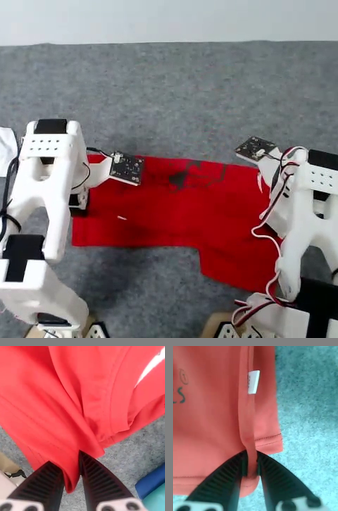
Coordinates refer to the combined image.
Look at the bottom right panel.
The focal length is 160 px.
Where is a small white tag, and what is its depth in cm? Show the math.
Position in the image: (253, 377)
Endpoints: (253, 370), (253, 393)
Apparent size = 393 − 370 = 23 px
Actual size ≈ 1.7 cm
Depth = focal length × actual size / apparent size = 160 × 1.7 / 23 = 11.8 cm
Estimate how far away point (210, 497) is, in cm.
8.2
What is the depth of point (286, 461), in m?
0.19
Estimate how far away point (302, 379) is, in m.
0.16
